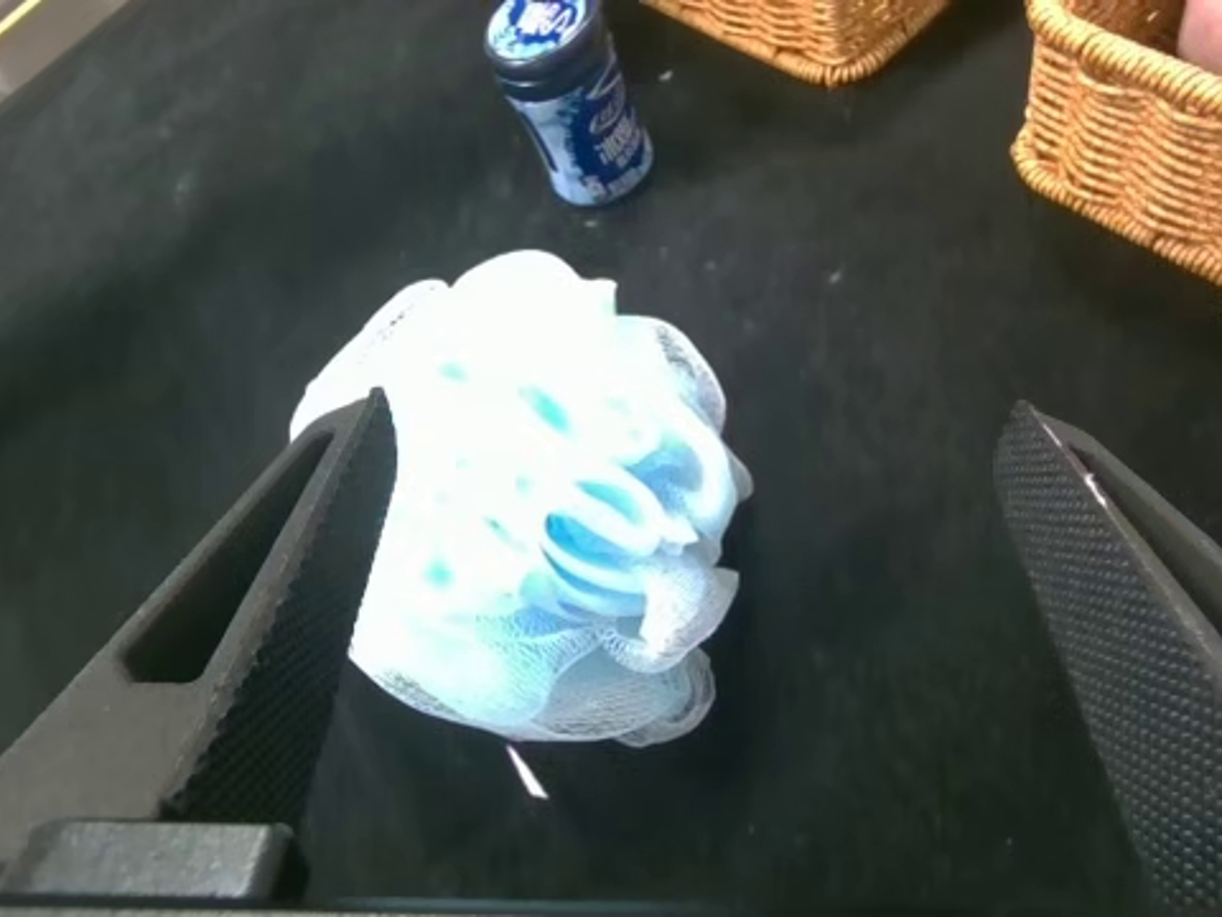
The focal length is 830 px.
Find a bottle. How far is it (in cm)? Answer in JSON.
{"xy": [551, 52], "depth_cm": 31.2}
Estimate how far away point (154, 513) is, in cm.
38.1
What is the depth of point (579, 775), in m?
0.265
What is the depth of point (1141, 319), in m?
0.271
